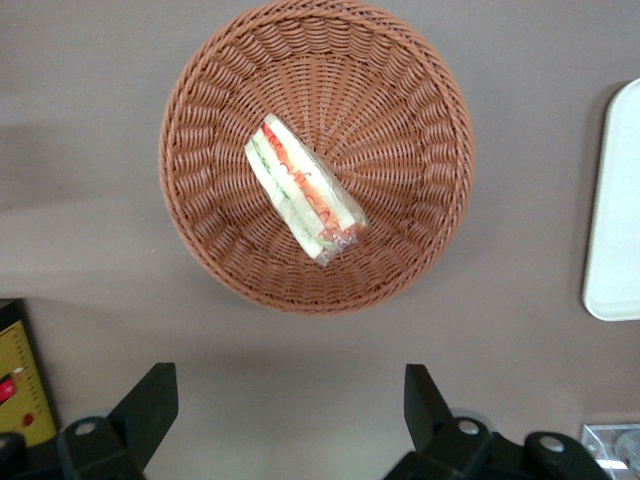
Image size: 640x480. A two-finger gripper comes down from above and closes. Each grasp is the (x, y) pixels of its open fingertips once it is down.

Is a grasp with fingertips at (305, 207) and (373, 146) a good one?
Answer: No

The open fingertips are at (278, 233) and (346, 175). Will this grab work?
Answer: Yes

